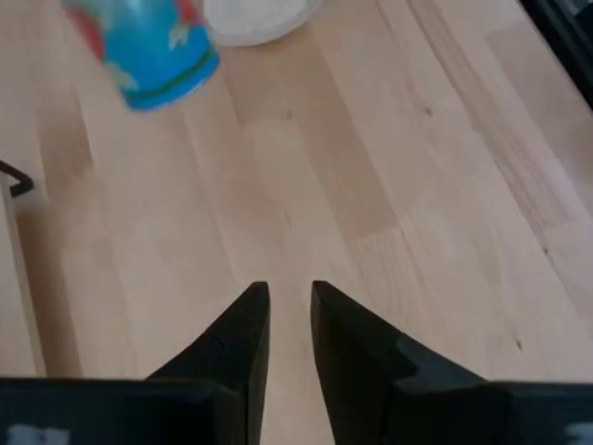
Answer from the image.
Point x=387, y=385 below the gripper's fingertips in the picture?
yes
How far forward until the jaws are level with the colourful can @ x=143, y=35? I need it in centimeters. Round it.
13
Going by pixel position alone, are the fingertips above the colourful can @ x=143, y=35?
no
